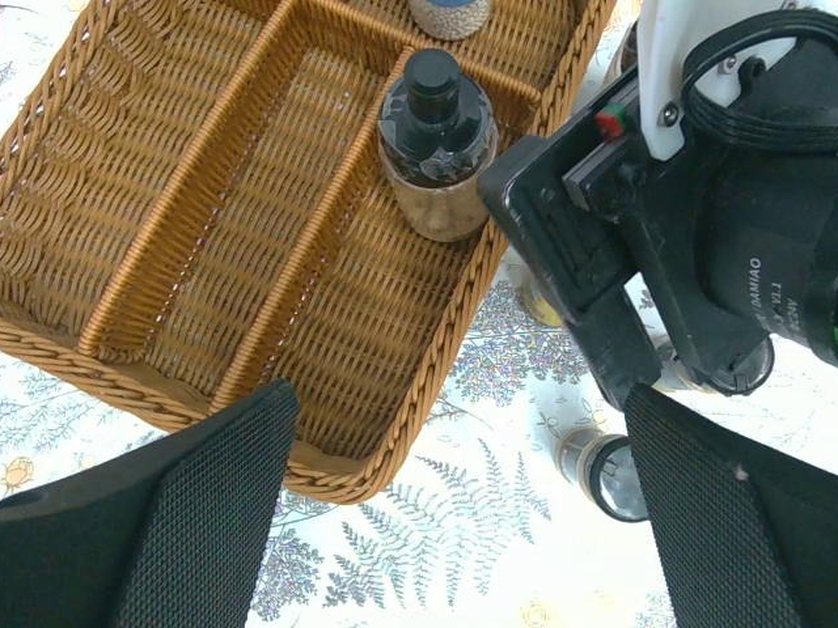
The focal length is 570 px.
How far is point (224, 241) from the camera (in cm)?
38.2
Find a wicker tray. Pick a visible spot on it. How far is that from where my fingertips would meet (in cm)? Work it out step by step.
Where the fingertips would meet: pixel (462, 391), depth ≈ 14.9 cm
Wicker tray: pixel (183, 255), depth ≈ 36.4 cm
Ahead = object depth - fingertip depth = 36.4 - 14.9 = 21.5 cm
Right of the fingertips ≈ -18.4 cm
Down from the fingertips ≈ -6.1 cm
Distance = sqrt(ahead^2 + right^2 + down^2) = sqrt(21.5^2 + (-18.4)^2 + (-6.1)^2) = 28.9 cm
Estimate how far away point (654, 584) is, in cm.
36.4
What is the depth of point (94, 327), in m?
0.315
